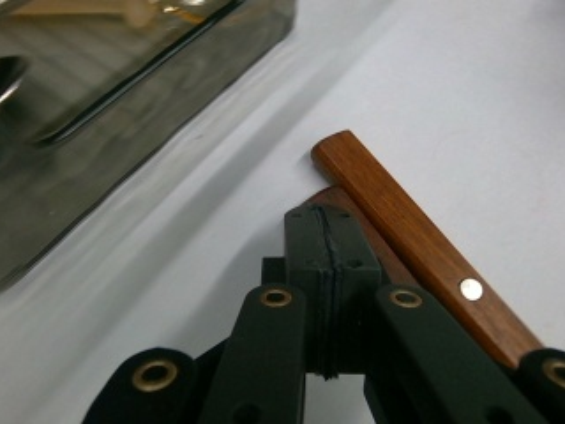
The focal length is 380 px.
**Depth comparison between point 445,262 and point 519,113: which is farther?**
point 519,113

**Give me the depth of point 332,105. Use inches. Digits only.**
5.5

**How far away from the viewer does point 325,267 sit in inches? Digits only.**
2.9

**Who's farther from the camera here, point 246,90 or point 117,278?**
point 246,90

**I want to know how far point 564,85 is from the camera. Use inches. Digits only.**
6.1

**Compute the norm of the vector from point 117,278 to point 332,105. Use inches. Digits only.**
3.7

**Any idea how far point 519,113 is from point 564,85 in inches? Digits only.**
1.2

